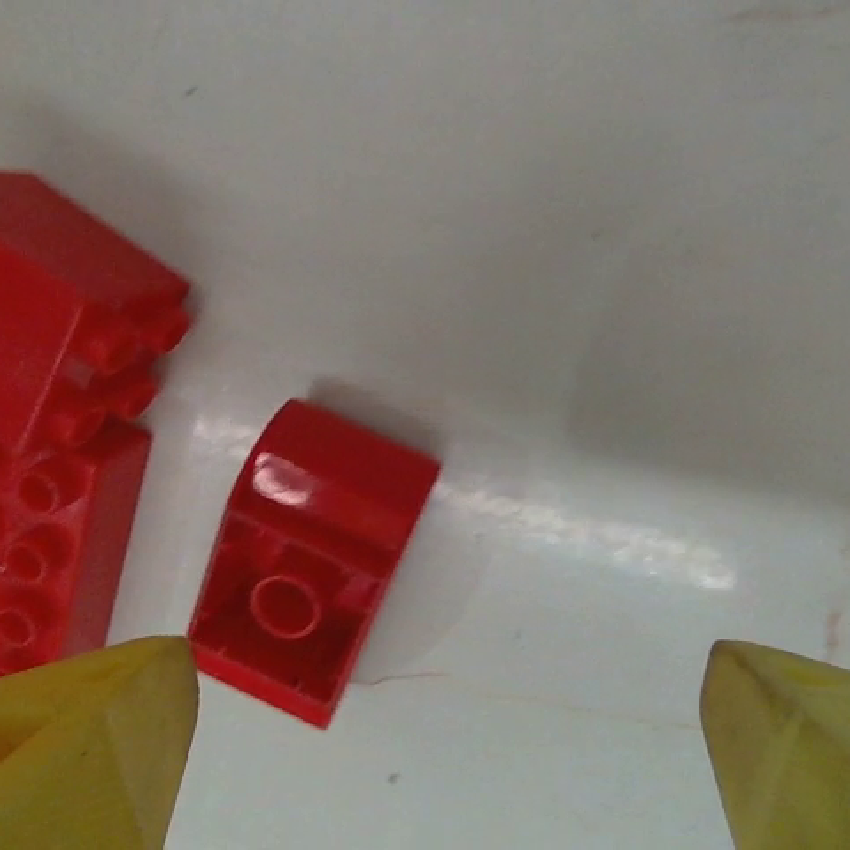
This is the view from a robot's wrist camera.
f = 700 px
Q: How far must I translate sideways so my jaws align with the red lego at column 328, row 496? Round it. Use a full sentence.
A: Seen from the wrist camera, the red lego at column 328, row 496 is offset from the fingertips by 2cm left.
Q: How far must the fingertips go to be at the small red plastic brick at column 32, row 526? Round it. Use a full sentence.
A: The separation between the fingertips and the small red plastic brick at column 32, row 526 measures 9cm.
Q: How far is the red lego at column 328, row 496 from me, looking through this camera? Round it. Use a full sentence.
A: Seen from the camera, the red lego at column 328, row 496 lies at a depth of 12cm.
